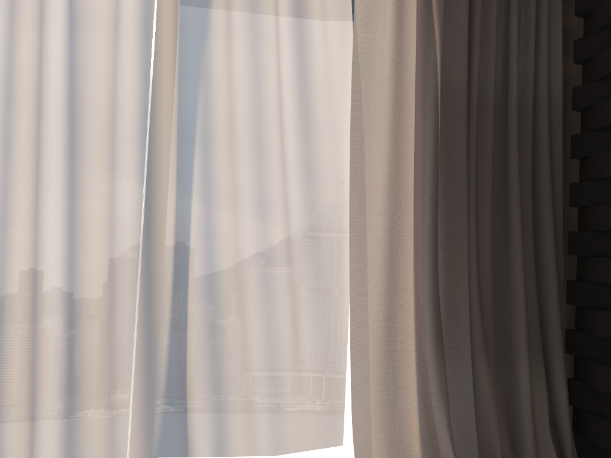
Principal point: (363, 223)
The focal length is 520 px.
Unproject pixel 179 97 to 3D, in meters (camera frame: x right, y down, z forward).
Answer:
(-0.56, -0.39, 1.62)

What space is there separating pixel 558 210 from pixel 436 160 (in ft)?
2.19

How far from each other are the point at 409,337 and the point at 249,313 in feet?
1.83

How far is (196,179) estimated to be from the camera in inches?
65.0

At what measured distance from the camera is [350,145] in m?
1.85

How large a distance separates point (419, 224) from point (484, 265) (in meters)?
0.32

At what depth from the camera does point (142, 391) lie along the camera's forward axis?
1564 mm

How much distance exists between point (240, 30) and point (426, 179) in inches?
31.7

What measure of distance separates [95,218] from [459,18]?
1474 mm

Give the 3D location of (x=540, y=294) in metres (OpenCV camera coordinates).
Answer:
(0.73, 0.29, 2.16)

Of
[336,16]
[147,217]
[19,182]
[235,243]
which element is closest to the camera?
[19,182]

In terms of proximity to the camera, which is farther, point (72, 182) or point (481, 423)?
point (481, 423)

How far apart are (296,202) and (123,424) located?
0.86 meters

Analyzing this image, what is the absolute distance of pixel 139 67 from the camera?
1579mm

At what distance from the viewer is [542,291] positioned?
2.15 m

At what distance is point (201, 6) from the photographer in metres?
1.64

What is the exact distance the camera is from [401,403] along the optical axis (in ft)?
5.99

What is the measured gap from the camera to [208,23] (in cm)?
163

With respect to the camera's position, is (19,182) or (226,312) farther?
(226,312)

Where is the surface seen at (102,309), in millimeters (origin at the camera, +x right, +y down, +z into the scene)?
(-720, 236, 1449)

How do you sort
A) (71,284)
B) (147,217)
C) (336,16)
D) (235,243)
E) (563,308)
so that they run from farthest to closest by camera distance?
(563,308) → (336,16) → (235,243) → (147,217) → (71,284)

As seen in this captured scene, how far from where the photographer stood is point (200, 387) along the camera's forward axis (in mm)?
1655

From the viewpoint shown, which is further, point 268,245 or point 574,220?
point 574,220
